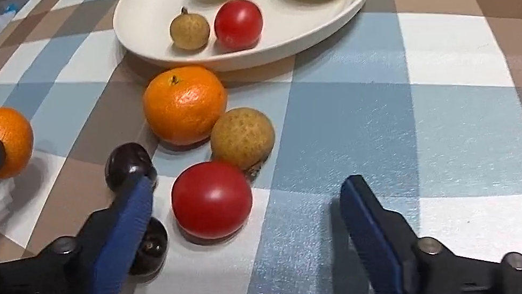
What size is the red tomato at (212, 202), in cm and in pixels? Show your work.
Real size ≈ 3.0 cm
Edges: (202, 162), (221, 238)
Apparent size = √((221 - 202)² + (238 - 162)²) = 78 px
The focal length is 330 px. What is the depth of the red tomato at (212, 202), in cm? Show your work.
Depth = focal length · real size / apparent size = 330 · 3.0 / 78 = 12.7 cm
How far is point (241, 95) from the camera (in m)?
0.183
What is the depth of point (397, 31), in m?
0.187
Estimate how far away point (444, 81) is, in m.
0.154
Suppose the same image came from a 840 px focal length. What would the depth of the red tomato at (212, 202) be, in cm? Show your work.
Depth = focal length · real size / apparent size = 840 · 3.0 / 78 = 32.3 cm
